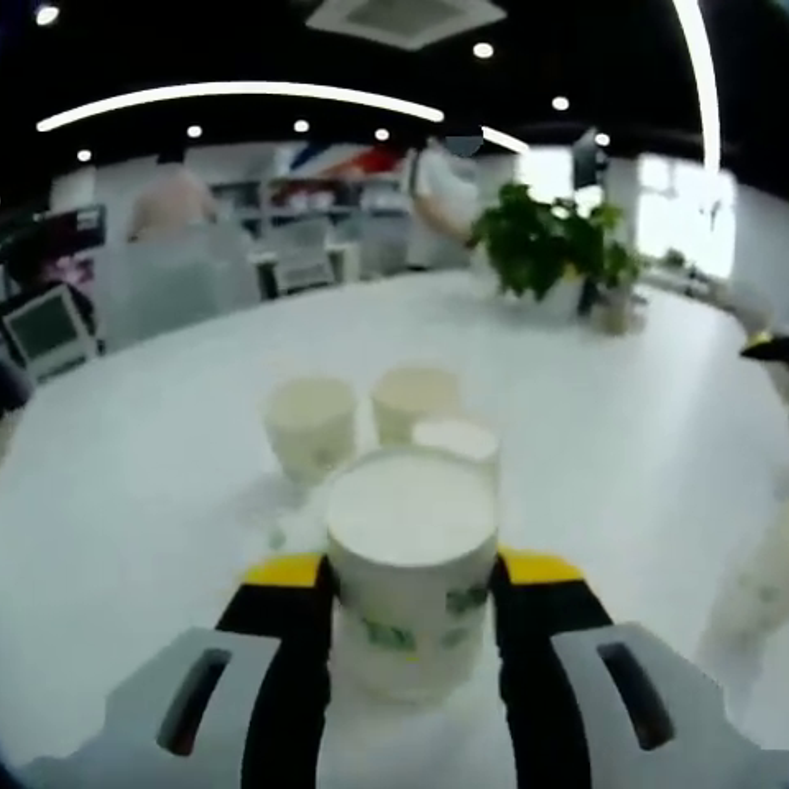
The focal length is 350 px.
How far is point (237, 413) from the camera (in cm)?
38.0
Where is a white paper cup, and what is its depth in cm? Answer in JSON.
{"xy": [309, 415], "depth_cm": 21.9}
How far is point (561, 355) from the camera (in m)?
0.53
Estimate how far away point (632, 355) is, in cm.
54.0
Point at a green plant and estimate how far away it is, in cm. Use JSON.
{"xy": [536, 242], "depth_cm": 58.4}
